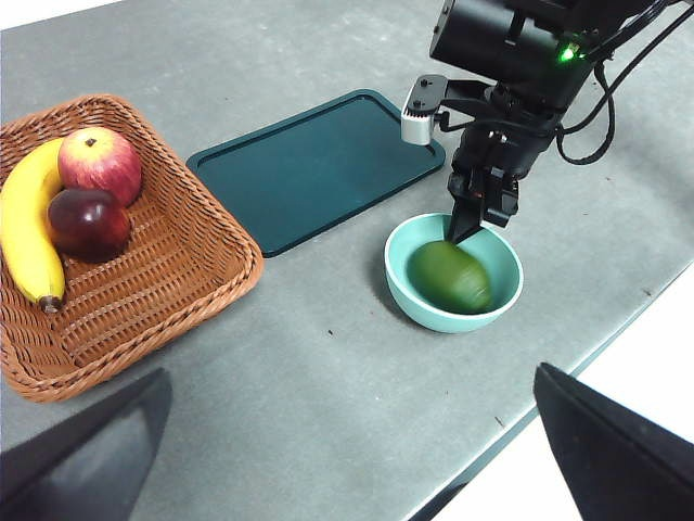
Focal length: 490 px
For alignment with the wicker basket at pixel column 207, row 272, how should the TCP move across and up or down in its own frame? 13.6 cm to the left / 9.7 cm down
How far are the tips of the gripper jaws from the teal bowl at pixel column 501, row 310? 30.0 cm
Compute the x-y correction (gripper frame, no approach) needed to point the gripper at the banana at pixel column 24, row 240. 27.4 cm to the left / 5.6 cm down
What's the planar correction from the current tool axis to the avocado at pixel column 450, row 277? 8.1 cm to the right / 9.1 cm down
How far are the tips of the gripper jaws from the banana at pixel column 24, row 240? 39.8 cm
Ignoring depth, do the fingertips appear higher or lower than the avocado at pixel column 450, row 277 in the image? lower
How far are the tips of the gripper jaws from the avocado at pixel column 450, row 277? 31.3 cm
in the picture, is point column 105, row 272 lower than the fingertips no
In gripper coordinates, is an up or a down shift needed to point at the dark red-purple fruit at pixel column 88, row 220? down
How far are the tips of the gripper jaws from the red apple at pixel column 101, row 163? 40.4 cm
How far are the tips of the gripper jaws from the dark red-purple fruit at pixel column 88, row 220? 36.6 cm
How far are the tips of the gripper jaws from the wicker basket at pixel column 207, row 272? 35.6 cm
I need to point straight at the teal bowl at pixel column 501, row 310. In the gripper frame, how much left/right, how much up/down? 11.7 cm to the right / 10.7 cm down
